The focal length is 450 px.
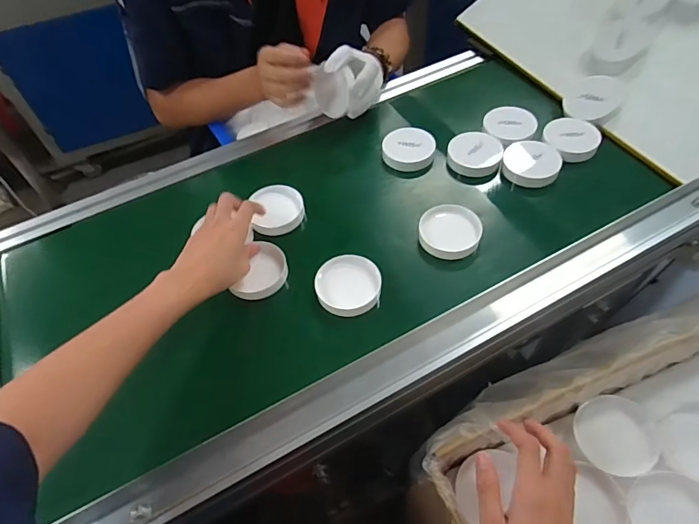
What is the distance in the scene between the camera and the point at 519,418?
0.430 m

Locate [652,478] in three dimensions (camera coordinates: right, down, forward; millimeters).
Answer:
(292, 209, 422)

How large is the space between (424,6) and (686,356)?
1.075 m

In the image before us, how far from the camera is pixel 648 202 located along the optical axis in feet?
1.829

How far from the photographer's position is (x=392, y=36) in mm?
875

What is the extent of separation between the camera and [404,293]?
0.561 m

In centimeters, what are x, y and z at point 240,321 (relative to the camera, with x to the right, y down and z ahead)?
(-13.2, 7.3, 54.0)

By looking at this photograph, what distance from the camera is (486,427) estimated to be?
425 millimetres

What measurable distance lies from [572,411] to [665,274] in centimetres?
33.8

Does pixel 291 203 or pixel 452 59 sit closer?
pixel 291 203

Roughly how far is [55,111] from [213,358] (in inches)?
60.32

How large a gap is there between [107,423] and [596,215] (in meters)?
0.612

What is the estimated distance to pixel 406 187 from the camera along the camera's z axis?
66.1 cm

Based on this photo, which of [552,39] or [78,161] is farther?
[78,161]

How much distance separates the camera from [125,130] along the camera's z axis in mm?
1679

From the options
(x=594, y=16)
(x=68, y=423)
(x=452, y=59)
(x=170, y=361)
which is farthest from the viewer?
(x=452, y=59)

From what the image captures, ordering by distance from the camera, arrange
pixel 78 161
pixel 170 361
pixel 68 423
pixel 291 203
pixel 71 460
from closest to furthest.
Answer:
pixel 68 423
pixel 71 460
pixel 170 361
pixel 291 203
pixel 78 161

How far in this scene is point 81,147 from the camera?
1.715 meters

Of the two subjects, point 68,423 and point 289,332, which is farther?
point 289,332

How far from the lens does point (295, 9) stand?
33.08 inches

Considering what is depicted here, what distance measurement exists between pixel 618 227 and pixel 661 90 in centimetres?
27.0

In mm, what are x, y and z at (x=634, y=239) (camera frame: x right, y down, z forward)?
(349, -27, 549)

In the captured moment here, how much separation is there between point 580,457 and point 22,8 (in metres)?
1.834
